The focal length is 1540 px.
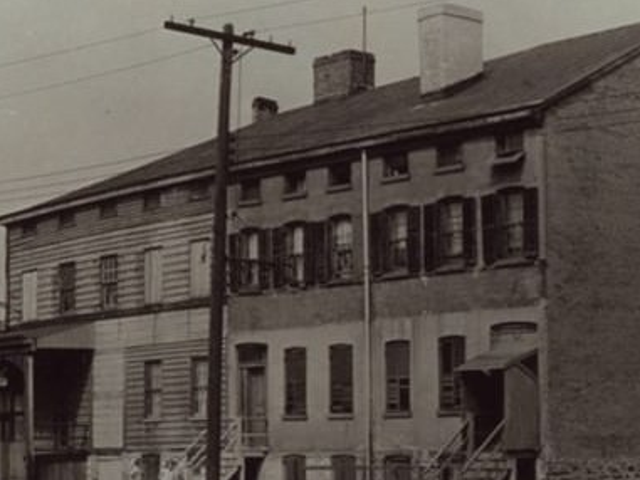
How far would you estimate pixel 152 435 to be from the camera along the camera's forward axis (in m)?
41.8

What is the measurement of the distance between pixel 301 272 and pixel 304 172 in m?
2.46

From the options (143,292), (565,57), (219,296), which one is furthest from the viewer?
(143,292)

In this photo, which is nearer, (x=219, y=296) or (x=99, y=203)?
(x=219, y=296)

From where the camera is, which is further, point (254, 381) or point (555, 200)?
point (254, 381)

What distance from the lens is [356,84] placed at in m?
45.0

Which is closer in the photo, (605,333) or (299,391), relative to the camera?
(605,333)

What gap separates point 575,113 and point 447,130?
3.04 meters

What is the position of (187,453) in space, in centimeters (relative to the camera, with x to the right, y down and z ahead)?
(-323, 522, 3790)

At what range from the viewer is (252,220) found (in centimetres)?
3979

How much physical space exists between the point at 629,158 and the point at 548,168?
2281mm

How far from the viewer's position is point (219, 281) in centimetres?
2714

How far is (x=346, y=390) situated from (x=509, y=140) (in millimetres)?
7597

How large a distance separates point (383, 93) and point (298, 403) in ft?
30.5

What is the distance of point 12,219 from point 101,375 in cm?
708

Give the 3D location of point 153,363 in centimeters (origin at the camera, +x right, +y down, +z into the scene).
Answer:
(-448, 335, 4236)

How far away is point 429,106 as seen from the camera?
36.2 meters

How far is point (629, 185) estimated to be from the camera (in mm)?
32477

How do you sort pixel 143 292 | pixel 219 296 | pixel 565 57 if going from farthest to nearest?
pixel 143 292 → pixel 565 57 → pixel 219 296

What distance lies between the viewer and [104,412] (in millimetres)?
43686

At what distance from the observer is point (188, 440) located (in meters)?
40.5

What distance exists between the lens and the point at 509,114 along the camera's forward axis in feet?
105

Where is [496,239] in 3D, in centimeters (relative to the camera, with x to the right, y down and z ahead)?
(373, -3, 3257)
